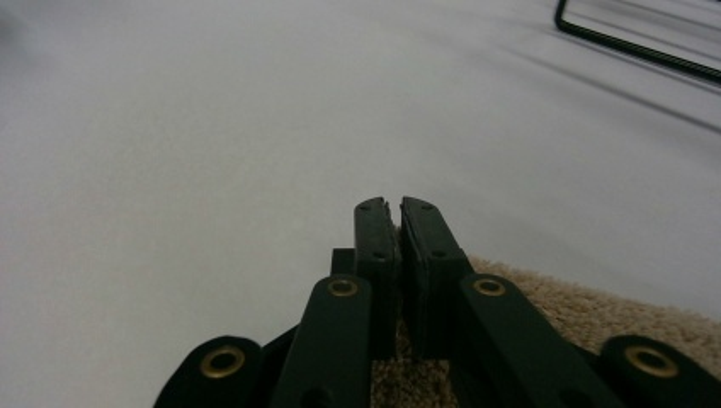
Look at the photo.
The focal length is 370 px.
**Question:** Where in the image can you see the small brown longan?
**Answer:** I can't answer that: there isn't a small brown longan in the photo.

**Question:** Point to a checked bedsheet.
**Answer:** I can't spot any checked bedsheet.

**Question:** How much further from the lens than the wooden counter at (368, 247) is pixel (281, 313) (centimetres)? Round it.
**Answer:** I can't find the wooden counter in this picture.

